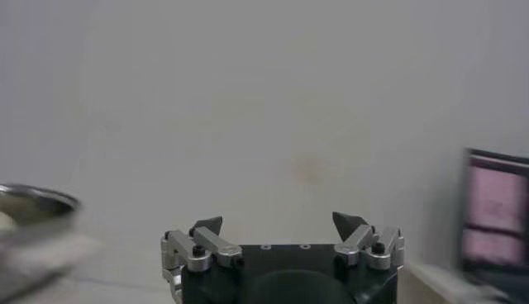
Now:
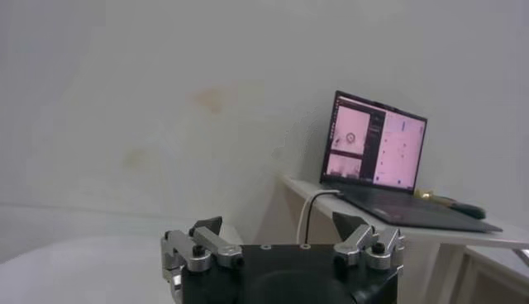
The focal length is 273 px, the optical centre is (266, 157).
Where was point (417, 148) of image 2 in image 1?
out of view
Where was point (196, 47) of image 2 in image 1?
[293, 115]
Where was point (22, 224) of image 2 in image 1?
out of view
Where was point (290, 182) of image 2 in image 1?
[415, 266]
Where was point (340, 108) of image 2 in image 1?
[476, 170]
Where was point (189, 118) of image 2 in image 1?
[288, 191]
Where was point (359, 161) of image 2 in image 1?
[514, 240]
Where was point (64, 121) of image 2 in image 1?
[168, 199]
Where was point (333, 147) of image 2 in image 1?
[472, 221]
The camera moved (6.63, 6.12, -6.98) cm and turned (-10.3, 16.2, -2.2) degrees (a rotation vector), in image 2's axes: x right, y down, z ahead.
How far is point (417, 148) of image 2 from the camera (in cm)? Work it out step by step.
In image 1: out of view, so can't triangulate
Depth by eye ≈ 84.0 cm
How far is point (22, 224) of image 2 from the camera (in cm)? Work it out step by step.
In image 1: out of view, so can't triangulate
Depth by eye ≈ 52.6 cm
